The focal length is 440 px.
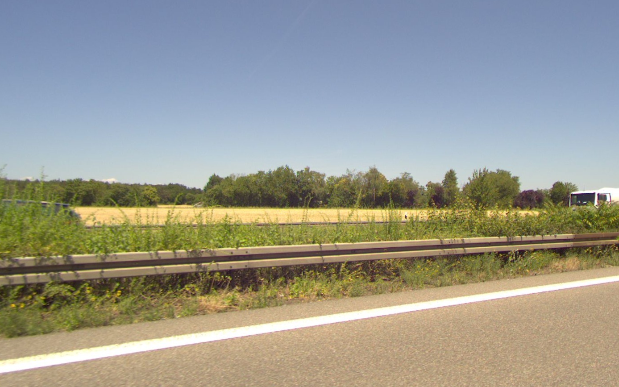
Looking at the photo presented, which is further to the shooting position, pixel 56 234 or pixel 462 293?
pixel 462 293

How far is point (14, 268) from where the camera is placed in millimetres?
5187

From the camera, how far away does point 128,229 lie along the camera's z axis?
6025 mm

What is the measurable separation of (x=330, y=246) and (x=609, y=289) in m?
4.60

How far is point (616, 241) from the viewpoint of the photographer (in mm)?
11765

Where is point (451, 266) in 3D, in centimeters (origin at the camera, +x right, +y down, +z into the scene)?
(276, 136, 837)

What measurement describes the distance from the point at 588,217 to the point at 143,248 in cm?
1159

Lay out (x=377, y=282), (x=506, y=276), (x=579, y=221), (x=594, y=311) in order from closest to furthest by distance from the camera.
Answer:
(x=594, y=311), (x=377, y=282), (x=506, y=276), (x=579, y=221)

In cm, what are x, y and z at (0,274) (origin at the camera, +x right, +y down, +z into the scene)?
(-340, 86, 506)

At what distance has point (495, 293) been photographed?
6.57 meters

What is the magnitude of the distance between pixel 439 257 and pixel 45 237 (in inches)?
257

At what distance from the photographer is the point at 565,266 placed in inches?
357

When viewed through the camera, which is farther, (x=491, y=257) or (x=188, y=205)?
(x=491, y=257)

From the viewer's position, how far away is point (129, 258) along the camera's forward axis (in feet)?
18.5

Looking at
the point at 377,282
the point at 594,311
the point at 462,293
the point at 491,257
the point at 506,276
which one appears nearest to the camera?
the point at 594,311

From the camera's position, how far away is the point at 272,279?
21.6 feet

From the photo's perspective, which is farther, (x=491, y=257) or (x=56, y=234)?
(x=491, y=257)

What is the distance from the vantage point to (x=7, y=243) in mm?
5422

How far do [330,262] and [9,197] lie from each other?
185 inches

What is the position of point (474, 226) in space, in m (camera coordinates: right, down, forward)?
(3.64, 0.70, 9.48)

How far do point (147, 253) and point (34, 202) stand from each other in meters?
1.37

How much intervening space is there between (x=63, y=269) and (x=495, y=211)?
25.2 ft

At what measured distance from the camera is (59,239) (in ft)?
17.4
